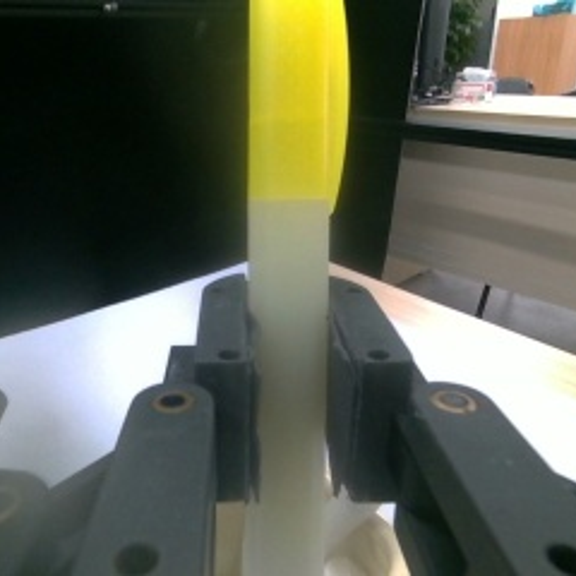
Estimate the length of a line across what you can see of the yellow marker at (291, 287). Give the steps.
Real span ≈ 1.3 cm
Edge pixels: (251, 287), (328, 288)
Span in pixels = √((328 − 251)² + (288 − 287)²) = 77 px
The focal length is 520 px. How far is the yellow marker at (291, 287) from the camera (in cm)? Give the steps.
Depth = focal length × real span / span in pixels = 520 × 1.3 / 77 = 8.8 cm
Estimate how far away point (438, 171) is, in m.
1.579
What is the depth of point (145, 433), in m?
0.063
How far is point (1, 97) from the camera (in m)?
0.670
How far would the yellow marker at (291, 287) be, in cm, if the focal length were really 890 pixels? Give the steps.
Depth = focal length × real span / span in pixels = 890 × 1.3 / 77 = 15.0 cm
